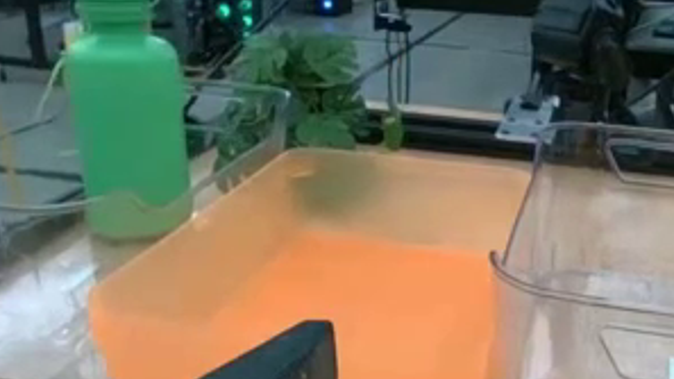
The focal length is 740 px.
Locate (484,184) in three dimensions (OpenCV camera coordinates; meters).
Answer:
(0.106, -0.003, 0.520)

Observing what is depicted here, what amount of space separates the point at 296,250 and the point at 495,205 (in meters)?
0.151

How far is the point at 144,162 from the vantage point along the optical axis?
1.778ft

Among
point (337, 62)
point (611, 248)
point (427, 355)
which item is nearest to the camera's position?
point (427, 355)

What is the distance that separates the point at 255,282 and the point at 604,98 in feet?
1.320

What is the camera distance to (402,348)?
42.6 cm

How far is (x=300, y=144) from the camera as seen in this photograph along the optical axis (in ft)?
2.062

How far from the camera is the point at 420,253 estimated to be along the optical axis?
54.4 centimetres

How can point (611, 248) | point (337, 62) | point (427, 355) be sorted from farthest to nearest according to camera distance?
point (337, 62) > point (611, 248) > point (427, 355)

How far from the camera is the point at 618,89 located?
0.707 metres

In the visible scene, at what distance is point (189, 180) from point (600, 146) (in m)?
0.312

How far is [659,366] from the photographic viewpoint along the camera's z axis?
0.285 metres

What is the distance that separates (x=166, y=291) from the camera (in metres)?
0.414

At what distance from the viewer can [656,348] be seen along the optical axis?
286 mm

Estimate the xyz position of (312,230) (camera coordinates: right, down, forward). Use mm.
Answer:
(-17, 32, 581)

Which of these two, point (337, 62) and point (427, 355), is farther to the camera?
point (337, 62)

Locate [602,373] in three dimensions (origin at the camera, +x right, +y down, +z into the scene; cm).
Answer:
(11.2, 7.8, 29.5)

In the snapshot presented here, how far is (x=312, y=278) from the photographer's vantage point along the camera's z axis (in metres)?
0.514

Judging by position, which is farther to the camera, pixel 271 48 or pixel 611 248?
pixel 271 48

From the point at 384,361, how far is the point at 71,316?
18.2cm

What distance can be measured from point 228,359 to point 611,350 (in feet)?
0.538

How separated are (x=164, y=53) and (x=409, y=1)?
77.9 cm
